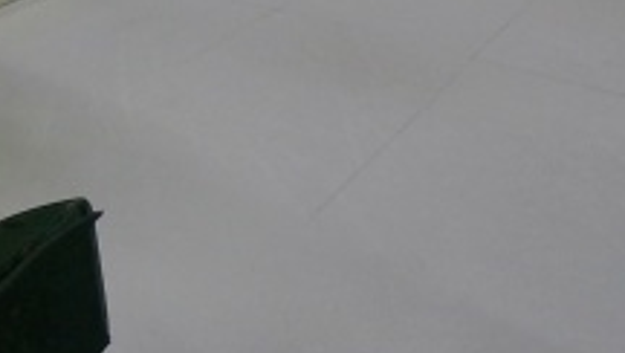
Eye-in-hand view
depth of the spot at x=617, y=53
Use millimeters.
297
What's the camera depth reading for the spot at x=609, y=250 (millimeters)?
195
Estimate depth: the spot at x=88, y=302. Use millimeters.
85
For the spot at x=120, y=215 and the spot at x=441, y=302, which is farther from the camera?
spot at x=120, y=215
